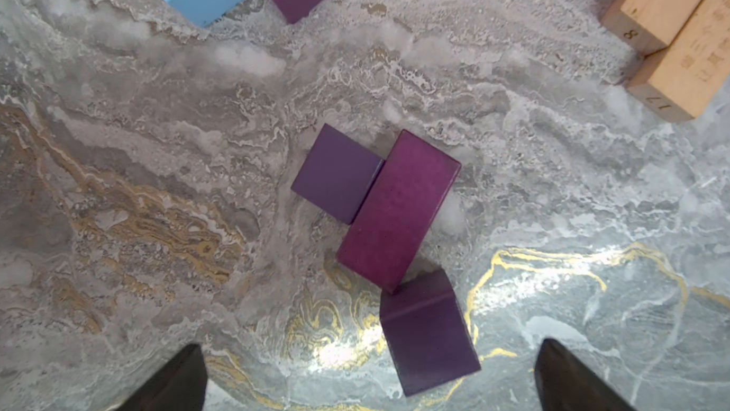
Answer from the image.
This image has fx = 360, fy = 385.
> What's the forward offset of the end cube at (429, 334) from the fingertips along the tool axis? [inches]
1.1 in in the pointing direction.
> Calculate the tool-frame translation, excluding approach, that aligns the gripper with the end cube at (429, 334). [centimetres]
Shift 2.1 cm right and 2.8 cm down.
